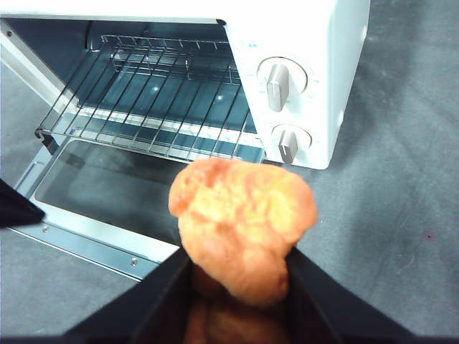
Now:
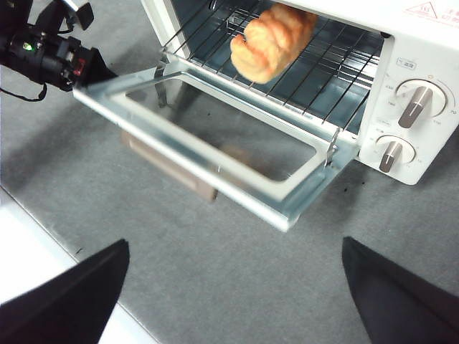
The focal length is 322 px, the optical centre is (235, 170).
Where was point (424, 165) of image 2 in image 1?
[324, 144]
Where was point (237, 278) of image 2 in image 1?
hidden
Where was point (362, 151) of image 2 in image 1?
[267, 149]
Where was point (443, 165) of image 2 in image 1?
[356, 139]
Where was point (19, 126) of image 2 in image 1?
out of view
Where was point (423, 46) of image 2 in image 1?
[253, 22]
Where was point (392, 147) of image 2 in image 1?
[284, 136]
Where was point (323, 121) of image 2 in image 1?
[221, 130]
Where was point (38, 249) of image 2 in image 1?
out of view
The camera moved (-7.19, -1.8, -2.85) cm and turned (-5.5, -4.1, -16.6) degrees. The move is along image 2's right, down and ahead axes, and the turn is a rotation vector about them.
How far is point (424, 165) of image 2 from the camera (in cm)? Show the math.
Same point in image 1: (324, 144)
Lens distortion: small
Corrected for the turn = (324, 144) rotated by (5.5, 4.1, 16.6) degrees = (358, 143)
Disparity in x = 358 − 424 = -66 px
Pixels from centre = 358 − 235 = 123 px
Depth = (focal length × move right − pixels from centre × move ahead) / disparity = (322 × (-7.19) − 123 × (-2.85)) / (-66) = (-2315.18 − (-350.55)) / (-66) = -1964.63 / (-66) = 29.8 cm
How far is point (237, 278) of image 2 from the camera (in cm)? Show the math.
Same point in image 1: hidden, so can't triangulate
Estimated depth ≈ 35.8 cm
